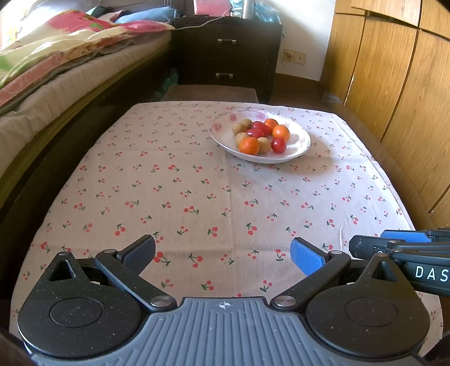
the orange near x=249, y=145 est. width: 31 mm
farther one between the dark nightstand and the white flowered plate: The dark nightstand
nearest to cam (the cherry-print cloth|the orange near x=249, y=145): The cherry-print cloth
